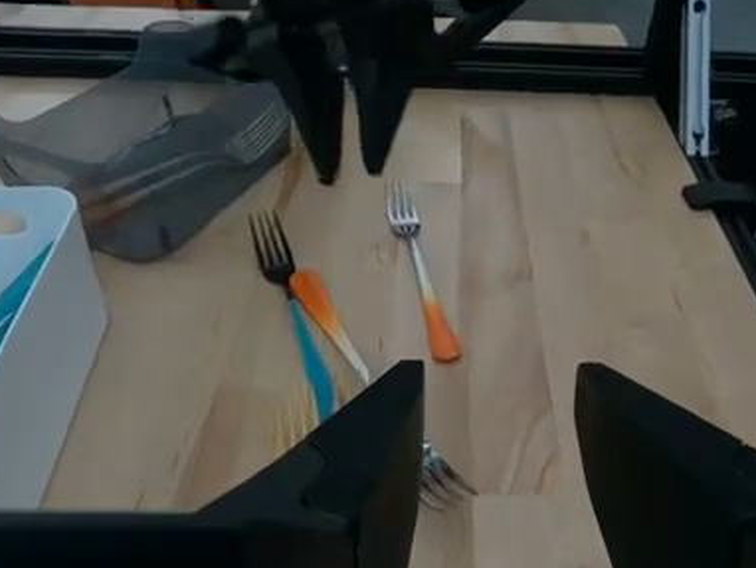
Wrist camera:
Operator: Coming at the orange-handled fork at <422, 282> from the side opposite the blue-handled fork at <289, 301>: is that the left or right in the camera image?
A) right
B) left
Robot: A
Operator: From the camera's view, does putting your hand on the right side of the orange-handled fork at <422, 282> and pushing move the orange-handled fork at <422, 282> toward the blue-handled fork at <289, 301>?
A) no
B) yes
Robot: B
